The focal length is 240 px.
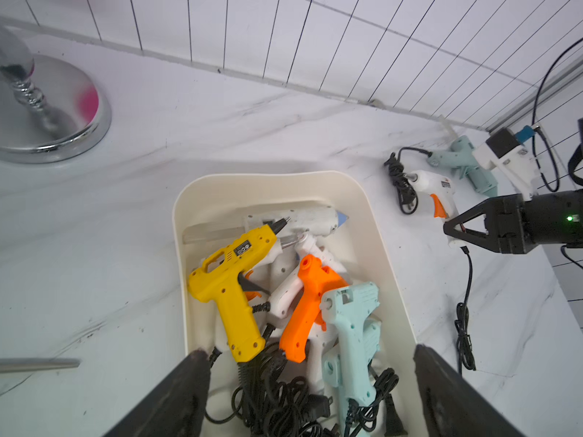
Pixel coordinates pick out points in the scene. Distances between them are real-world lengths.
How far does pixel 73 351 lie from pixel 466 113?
919mm

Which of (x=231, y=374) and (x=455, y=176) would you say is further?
(x=455, y=176)

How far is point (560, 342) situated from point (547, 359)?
0.232ft

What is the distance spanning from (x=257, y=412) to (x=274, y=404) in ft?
0.07

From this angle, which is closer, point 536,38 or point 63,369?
point 63,369

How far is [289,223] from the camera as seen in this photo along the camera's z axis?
340 millimetres

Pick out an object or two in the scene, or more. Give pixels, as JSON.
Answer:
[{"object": "storage box", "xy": [269, 177]}]

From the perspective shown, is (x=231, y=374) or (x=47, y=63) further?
(x=47, y=63)

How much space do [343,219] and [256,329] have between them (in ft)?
0.68

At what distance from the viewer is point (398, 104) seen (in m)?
0.61

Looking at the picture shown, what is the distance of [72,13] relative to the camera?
1.207 feet

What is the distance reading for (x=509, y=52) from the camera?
51.6cm

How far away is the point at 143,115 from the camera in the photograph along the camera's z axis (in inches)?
14.77

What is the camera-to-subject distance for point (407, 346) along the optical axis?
1.000ft

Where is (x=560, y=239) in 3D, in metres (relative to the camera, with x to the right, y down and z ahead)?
(0.281, 0.021, 0.240)

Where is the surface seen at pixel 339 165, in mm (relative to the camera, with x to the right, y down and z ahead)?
(95, -95, 466)

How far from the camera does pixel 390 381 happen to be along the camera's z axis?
297 millimetres

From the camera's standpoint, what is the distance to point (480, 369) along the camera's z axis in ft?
1.32
